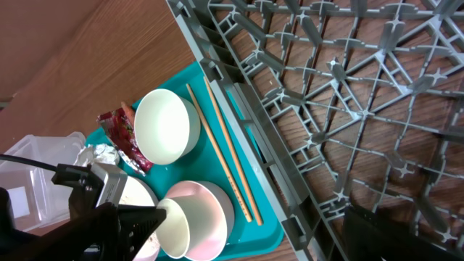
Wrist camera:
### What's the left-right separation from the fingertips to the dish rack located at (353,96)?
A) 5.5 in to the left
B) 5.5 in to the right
B

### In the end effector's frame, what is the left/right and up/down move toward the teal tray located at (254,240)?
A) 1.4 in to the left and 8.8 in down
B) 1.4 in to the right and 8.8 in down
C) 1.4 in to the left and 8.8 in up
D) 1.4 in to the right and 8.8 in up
B

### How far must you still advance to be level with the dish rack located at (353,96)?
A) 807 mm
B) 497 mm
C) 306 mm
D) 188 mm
D

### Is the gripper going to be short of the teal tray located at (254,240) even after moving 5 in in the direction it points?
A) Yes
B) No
A

